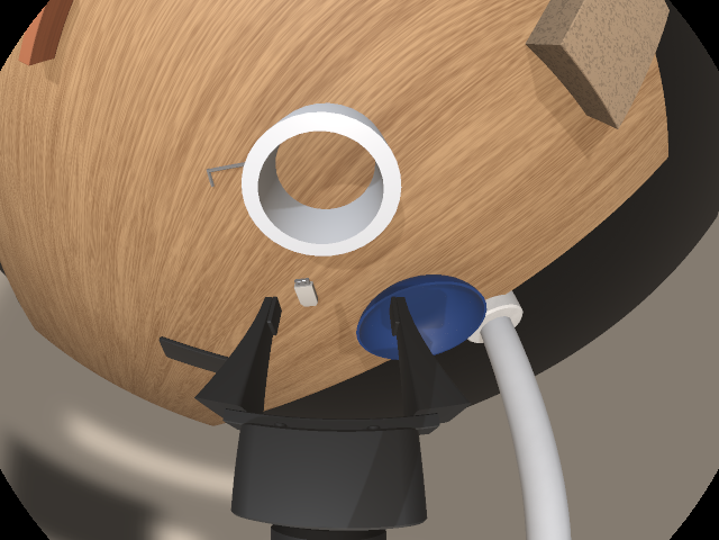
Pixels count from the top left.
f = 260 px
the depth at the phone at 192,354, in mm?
Roughly 360 mm.
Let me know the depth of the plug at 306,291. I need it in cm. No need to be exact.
Roughly 26 cm.
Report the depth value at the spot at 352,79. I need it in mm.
Roughly 137 mm.
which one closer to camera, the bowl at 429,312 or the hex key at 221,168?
The hex key.
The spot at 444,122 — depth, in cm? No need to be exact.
Roughly 16 cm.
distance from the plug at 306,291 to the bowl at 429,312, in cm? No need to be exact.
Roughly 15 cm.
